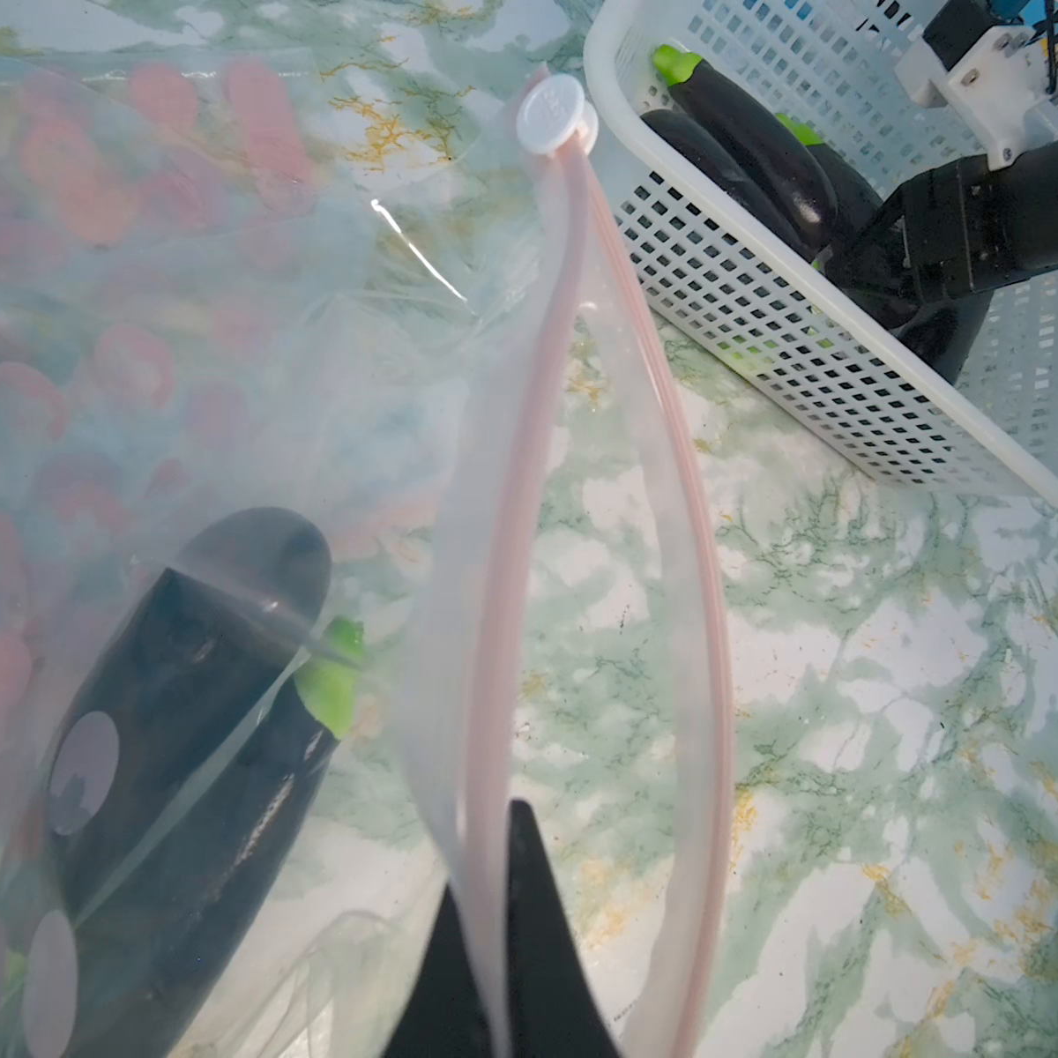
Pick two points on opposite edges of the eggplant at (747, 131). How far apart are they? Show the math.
Physical span ≈ 14.8 cm
Edge pixels: (674, 47), (832, 229)
Apparent span = √((832 − 674)² + (229 − 47)²) = 241 px
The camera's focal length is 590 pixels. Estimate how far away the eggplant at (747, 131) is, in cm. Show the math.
Depth = focal length × physical span / apparent span = 590 × 14.8 / 241 = 36.2 cm
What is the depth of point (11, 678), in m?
0.211
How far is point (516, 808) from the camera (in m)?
0.091
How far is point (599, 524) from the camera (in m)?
0.316
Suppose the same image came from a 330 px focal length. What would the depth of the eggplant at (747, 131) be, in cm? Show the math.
Depth = focal length × physical span / apparent span = 330 × 14.8 / 241 = 20.3 cm
